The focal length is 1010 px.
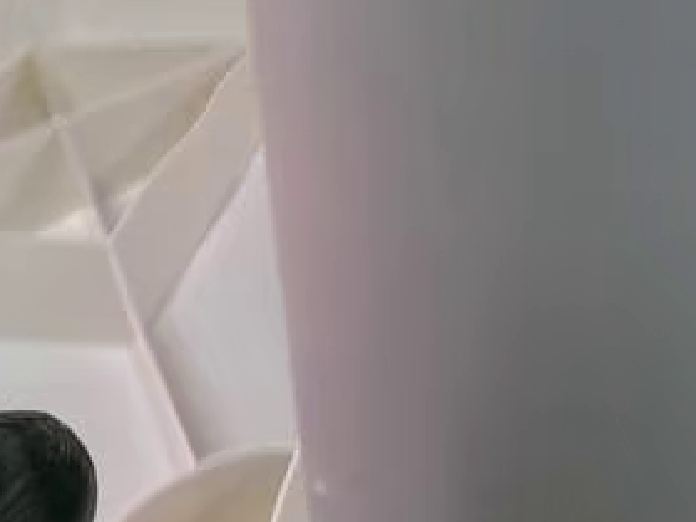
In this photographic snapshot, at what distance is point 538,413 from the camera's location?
54 millimetres

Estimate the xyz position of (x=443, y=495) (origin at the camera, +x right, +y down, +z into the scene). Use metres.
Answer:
(0.005, 0.013, 0.057)

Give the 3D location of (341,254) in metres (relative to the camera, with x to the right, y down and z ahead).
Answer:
(0.000, 0.000, 0.055)

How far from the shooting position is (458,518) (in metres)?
0.057

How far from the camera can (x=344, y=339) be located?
57 millimetres

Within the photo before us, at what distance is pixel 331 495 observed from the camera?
0.208 ft

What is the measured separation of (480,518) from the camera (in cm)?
5.6

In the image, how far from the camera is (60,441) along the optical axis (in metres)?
0.090

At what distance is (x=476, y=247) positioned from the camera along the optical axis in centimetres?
5.1

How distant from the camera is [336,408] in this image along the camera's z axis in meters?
0.060

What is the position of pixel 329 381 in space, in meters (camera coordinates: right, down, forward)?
(-0.001, 0.007, 0.060)

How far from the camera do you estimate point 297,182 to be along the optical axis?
0.056 meters
